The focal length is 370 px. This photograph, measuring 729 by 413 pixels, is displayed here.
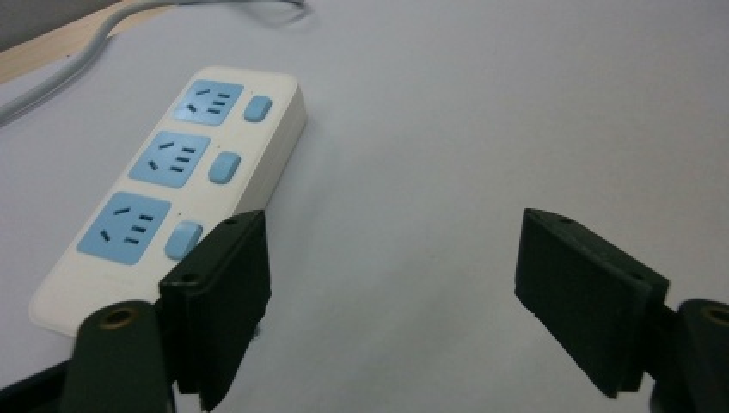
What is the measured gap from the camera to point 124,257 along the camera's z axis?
168mm

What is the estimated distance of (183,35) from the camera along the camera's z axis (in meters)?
0.311

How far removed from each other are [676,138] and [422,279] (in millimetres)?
176

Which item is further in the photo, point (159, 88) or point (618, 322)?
point (159, 88)

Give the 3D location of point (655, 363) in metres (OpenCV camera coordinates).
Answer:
(0.051, 0.027, 0.065)

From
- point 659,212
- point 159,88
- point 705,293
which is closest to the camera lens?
point 705,293

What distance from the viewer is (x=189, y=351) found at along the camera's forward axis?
0.069 meters

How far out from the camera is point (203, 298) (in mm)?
67

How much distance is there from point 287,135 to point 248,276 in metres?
0.148

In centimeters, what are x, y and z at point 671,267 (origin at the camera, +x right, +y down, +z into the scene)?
(14.7, 2.9, 17.7)

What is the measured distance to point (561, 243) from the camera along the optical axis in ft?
0.268

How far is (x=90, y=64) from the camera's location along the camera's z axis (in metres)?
0.299

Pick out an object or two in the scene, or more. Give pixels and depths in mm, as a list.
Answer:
- power strip (172, 188): 186 mm

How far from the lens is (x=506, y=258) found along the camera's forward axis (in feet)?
0.608

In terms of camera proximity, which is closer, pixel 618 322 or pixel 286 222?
pixel 618 322

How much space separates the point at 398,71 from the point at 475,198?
0.116m

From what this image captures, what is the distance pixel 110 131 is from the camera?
255 millimetres

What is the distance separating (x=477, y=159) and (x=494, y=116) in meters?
0.038
